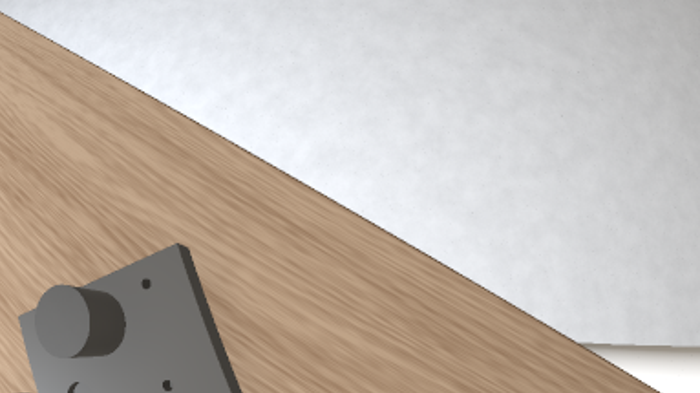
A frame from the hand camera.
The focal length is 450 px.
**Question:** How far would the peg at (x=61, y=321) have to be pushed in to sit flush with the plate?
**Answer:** 49 mm

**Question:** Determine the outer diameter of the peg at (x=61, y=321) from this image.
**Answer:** 53 mm

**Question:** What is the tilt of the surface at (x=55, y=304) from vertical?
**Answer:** 90°

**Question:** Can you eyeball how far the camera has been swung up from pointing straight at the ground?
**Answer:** 16°

